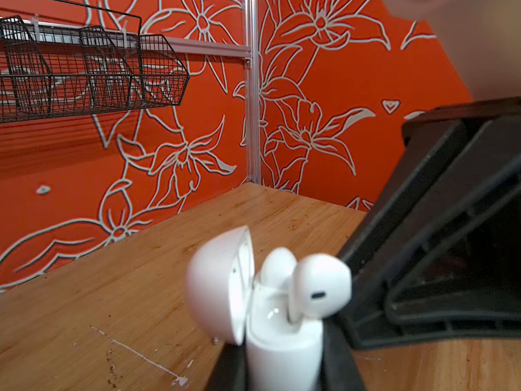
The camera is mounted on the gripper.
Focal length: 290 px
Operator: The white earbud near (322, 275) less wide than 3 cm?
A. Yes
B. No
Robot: A. Yes
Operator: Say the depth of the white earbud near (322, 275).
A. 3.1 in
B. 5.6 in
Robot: A. 3.1 in
